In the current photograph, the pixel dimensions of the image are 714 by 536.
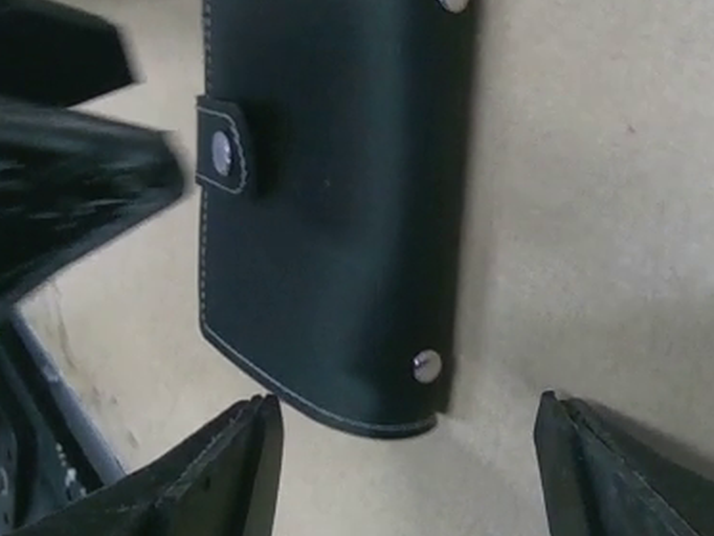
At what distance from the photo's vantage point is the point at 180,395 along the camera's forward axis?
0.940 feet

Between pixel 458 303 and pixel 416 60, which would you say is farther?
pixel 458 303

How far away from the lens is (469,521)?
17.8cm

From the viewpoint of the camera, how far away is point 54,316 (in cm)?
38.1

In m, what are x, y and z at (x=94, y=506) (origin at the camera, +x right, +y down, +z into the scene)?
(-0.029, 0.026, 0.095)

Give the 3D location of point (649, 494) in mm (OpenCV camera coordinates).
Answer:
(32, 25, 90)

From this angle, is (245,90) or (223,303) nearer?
(245,90)

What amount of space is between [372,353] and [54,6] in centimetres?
9.9

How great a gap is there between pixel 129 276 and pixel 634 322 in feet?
0.699

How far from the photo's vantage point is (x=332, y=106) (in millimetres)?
162

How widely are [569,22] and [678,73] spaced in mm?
24

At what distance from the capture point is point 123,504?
0.302ft

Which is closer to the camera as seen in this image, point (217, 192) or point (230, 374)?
point (217, 192)

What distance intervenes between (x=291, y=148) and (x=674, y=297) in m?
0.083

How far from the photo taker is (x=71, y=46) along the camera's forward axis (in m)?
0.182

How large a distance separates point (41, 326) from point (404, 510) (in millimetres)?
254

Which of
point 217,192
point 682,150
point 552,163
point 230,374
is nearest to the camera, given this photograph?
point 682,150

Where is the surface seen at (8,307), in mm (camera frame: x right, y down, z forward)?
(-61, 7, 152)

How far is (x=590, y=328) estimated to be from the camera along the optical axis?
14.6cm

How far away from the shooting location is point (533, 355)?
0.158 metres

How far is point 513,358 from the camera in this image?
0.162 m

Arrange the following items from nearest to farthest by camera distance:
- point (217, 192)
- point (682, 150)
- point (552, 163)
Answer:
point (682, 150) < point (552, 163) < point (217, 192)

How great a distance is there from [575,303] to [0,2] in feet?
0.422
